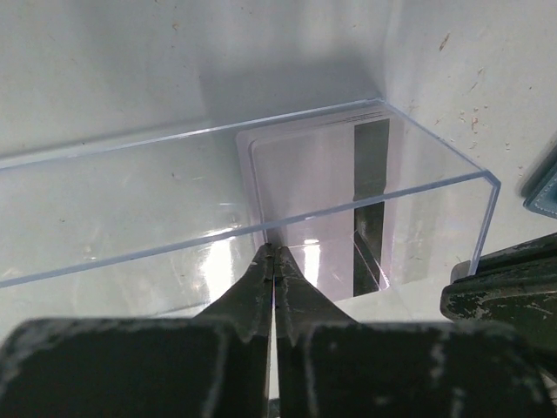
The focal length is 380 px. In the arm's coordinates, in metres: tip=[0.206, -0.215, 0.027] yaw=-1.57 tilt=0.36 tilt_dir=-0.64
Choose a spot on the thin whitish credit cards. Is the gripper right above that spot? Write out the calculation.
Thin whitish credit cards: at (310, 196)
Spot straight below the gripper: (266, 230)
Error right in the picture ~ 0.014 m
Error up in the picture ~ 0.025 m
Picture right, in the arm's axes = (cos(yaw), sin(yaw)) = (cos(-1.57), sin(-1.57)) = (0.001, -1.000)
Picture up, in the arm's axes = (-sin(yaw), cos(yaw)) = (1.000, 0.001)
Move = error right * picture right + error up * picture up = 0.014 * (0.001, -1.000) + 0.025 * (1.000, 0.001) = (0.025, -0.014) m
Target = tip + move = (0.206, -0.215) + (0.025, -0.014) = (0.231, -0.229) m
Distance to move = sqrt(0.025**2 + (-0.014)**2) = 0.029 m
Lined up (within 0.02 m)? 0.029 >= 0.02, so no
